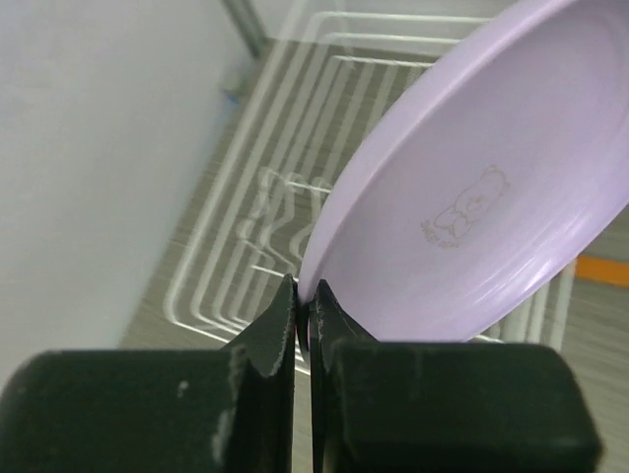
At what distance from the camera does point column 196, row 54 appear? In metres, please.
0.500
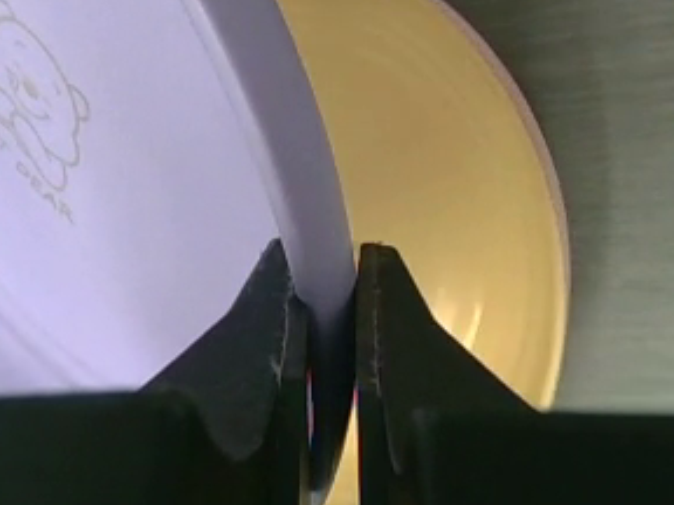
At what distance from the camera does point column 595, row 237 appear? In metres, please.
0.280
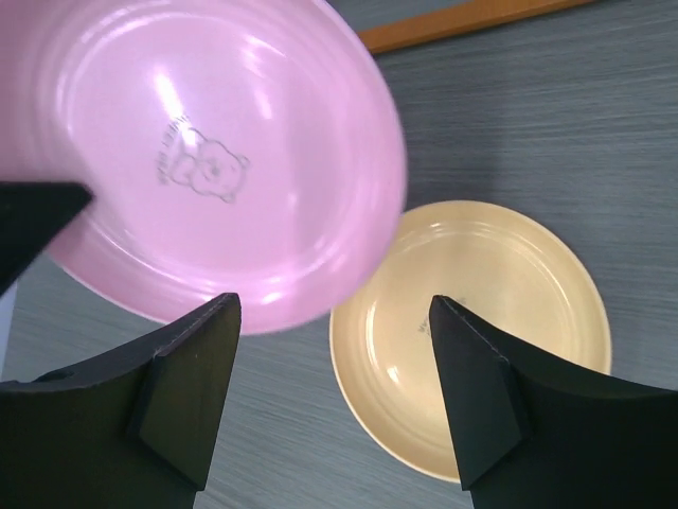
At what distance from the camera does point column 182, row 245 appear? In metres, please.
0.242
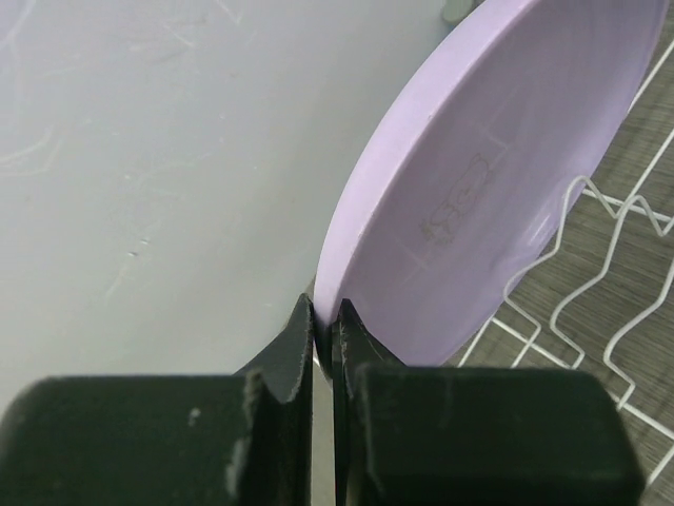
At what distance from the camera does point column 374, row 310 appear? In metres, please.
0.159
